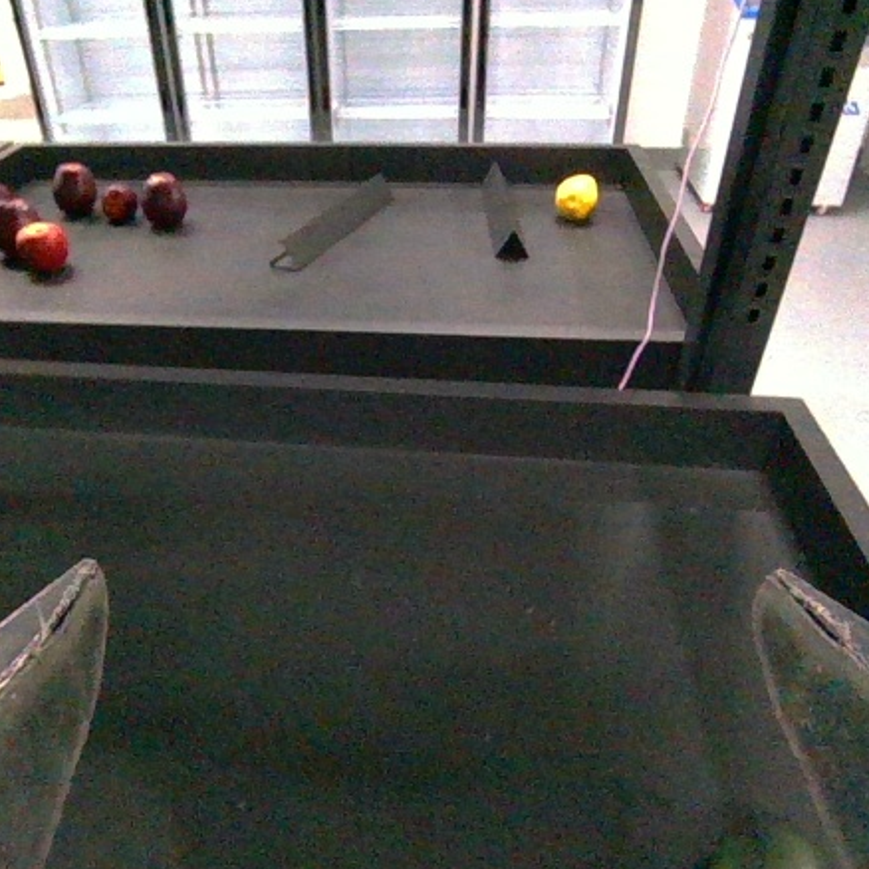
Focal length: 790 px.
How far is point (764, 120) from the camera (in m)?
0.645
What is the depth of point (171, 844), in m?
0.468
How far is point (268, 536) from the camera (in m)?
0.692
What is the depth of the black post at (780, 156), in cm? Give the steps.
True size ≈ 7.5 cm
Opposite edges: (730, 140), (821, 170)
Size in pixels = √((821 - 730)² + (170 - 140)²) = 96 px
Distance = focal length × true size / size in pixels = 790 × 7.5 / 96 = 61.7 cm
